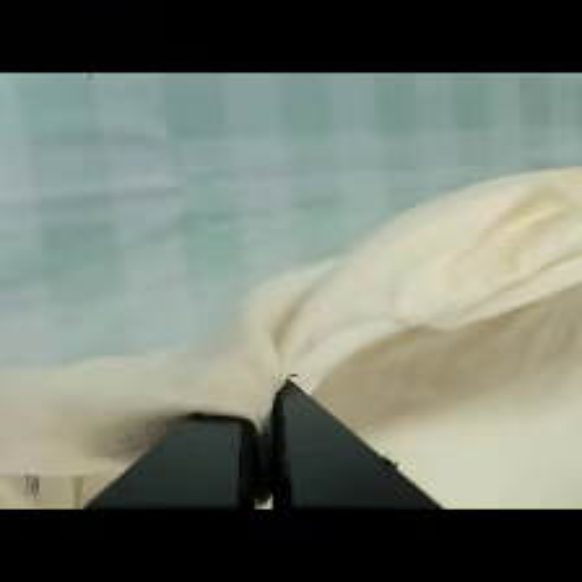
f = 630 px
Can you tell how far the spot at pixel <185, 167> is from the camera?
36.2 centimetres
Say the depth of the spot at pixel <48, 346>.
32.1 centimetres
Which is further into the scene, the spot at pixel <245, 193> or the spot at pixel <48, 123>?
The spot at pixel <245, 193>
Is the spot at pixel <474, 115> at a shallower depth than the spot at pixel <115, 328>?
No
In this picture, how far from the camera is the spot at pixel <79, 198>?
33.0 centimetres
I'd like to know the distance between the spot at pixel <474, 115> and the spot at pixel <115, 328>.
32.4 centimetres
distance from the spot at pixel <185, 167> to the spot at pixel <48, 346>?
12.7 centimetres
